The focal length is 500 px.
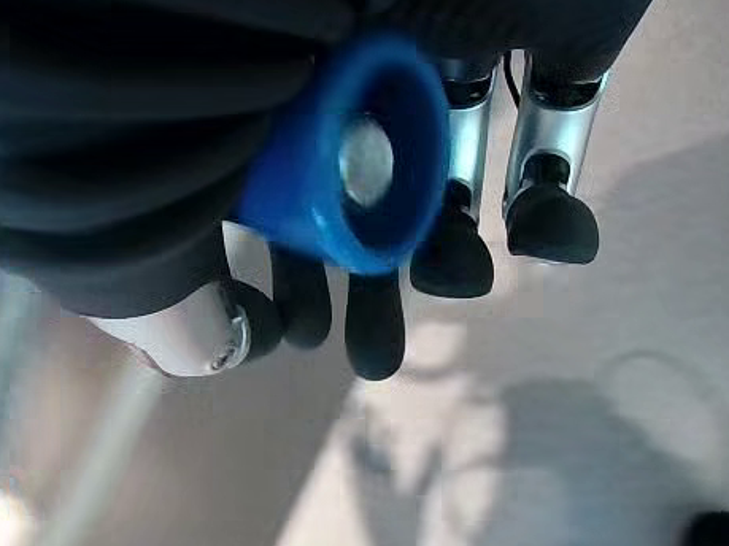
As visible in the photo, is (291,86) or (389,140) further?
(389,140)

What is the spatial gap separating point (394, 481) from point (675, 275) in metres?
0.327

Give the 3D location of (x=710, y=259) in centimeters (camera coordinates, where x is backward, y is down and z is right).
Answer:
(-43.6, -1.2, 31.0)

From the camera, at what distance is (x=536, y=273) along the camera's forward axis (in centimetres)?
47.4

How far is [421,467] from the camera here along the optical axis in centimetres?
47.1

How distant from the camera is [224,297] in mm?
97

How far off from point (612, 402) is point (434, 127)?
413mm

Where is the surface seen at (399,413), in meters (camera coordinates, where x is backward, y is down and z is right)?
(-0.485, 0.140, 0.035)

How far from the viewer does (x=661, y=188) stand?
0.473 metres

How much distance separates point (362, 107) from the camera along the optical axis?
9.5cm

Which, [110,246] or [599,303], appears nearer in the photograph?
[110,246]

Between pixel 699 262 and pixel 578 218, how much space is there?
0.408 m

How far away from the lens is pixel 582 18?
8.7 cm

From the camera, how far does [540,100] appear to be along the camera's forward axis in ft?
0.418

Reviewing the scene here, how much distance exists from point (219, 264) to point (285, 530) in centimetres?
50.4

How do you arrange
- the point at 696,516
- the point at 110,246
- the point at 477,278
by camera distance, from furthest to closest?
the point at 696,516 > the point at 477,278 > the point at 110,246

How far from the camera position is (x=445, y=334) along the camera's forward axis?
488 mm

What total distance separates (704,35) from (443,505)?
52.6 cm

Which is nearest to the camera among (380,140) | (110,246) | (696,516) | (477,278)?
(110,246)

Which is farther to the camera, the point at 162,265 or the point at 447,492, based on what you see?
the point at 447,492

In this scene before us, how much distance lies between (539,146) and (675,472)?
0.390 m

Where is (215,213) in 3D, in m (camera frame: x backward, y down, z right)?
(-0.071, -0.008, -0.020)

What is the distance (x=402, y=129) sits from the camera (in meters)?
0.099
